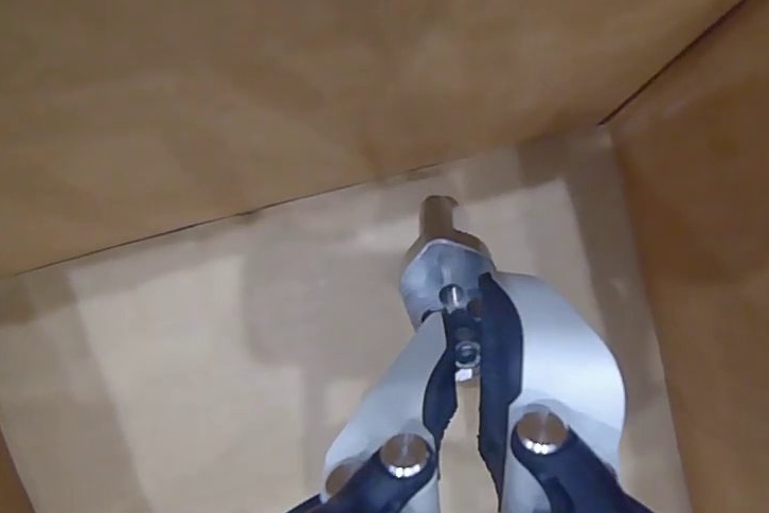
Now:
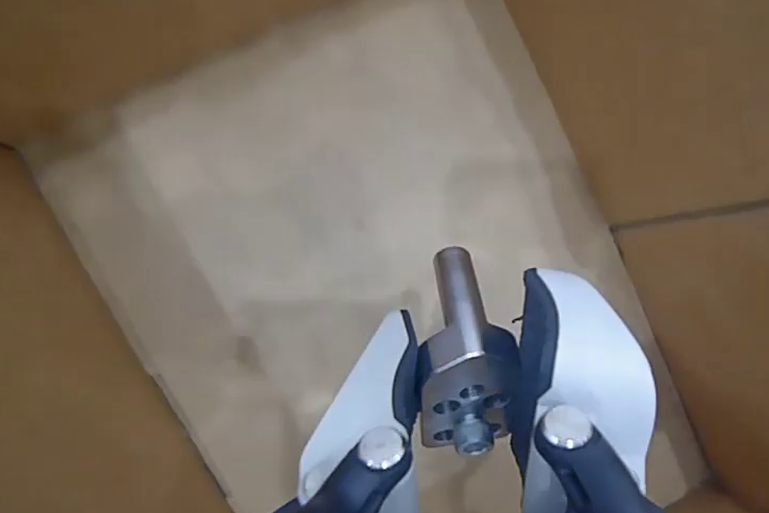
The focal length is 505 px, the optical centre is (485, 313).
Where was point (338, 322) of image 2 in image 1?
out of view
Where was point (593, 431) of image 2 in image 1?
moved
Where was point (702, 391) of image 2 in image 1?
out of view
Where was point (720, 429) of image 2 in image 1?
out of view
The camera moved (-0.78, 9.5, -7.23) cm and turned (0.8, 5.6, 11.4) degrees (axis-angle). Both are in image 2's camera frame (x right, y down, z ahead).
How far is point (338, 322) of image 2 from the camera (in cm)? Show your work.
Same point in image 1: out of view, so can't triangulate
Estimated depth ≈ 22.9 cm
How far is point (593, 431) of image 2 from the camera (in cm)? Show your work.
Same point in image 1: it moved, so can't triangulate
Estimated depth ≈ 8.5 cm
